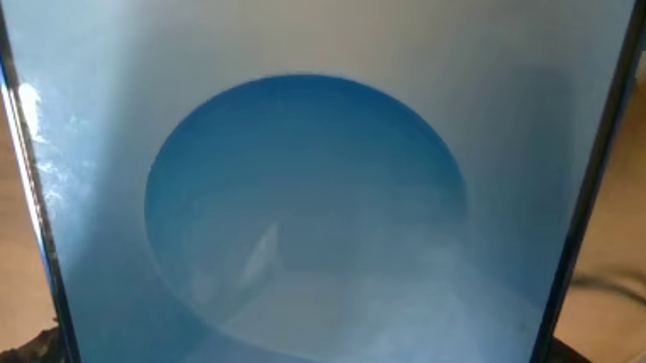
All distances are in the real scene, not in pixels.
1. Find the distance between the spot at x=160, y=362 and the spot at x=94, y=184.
about 32 millimetres
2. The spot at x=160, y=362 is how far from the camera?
about 87 millimetres
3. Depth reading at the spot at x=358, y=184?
about 74 millimetres
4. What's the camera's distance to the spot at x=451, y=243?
about 77 millimetres
